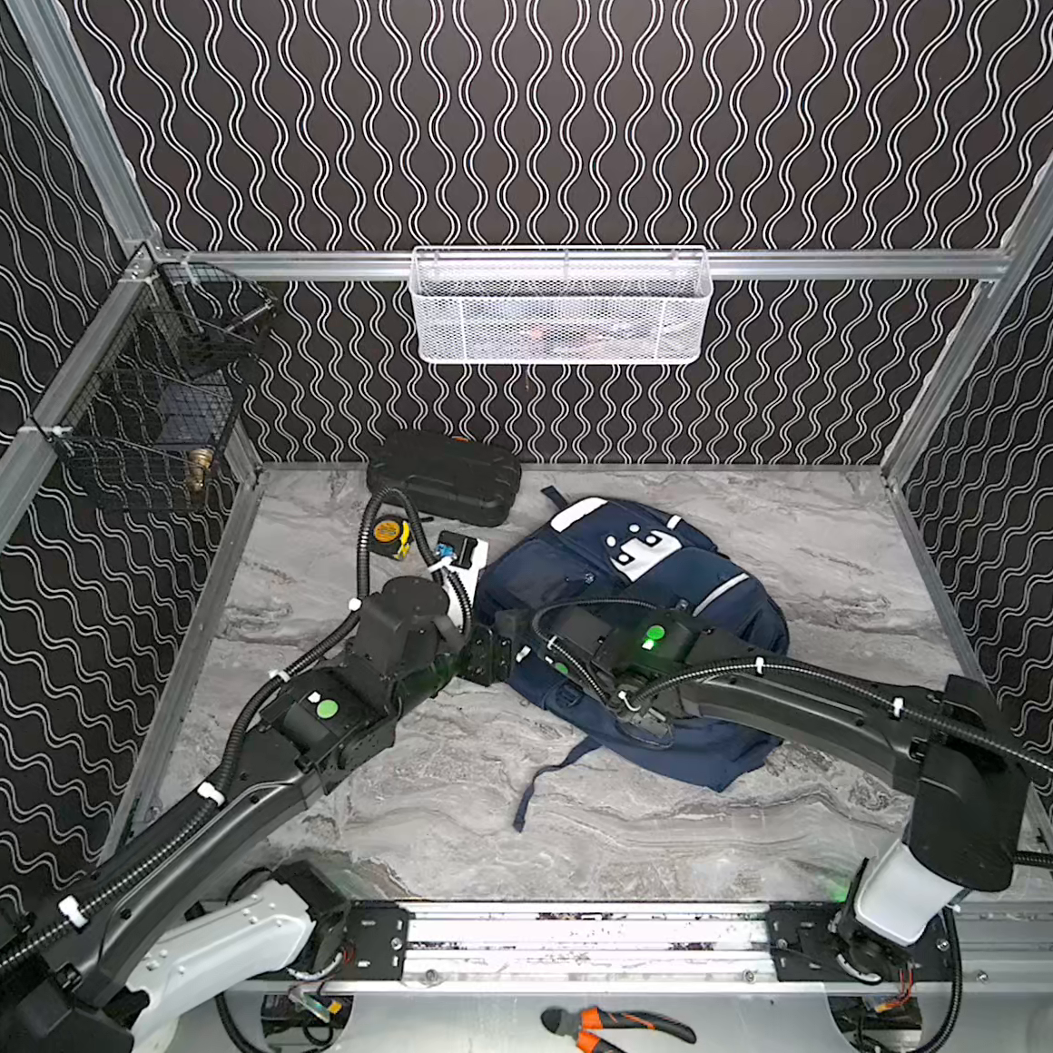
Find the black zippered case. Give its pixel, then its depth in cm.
(476, 480), 112.6 cm
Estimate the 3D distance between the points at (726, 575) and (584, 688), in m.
0.352
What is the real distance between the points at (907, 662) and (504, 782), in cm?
60.9
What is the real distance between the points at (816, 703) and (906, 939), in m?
0.309
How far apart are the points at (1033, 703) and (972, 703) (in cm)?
60.2
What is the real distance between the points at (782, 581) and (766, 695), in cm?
60.4
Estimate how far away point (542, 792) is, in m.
0.868
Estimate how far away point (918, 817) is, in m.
0.452
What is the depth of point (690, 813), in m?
0.853
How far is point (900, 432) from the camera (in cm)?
119.8
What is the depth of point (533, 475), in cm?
121.9
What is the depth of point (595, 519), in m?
1.043
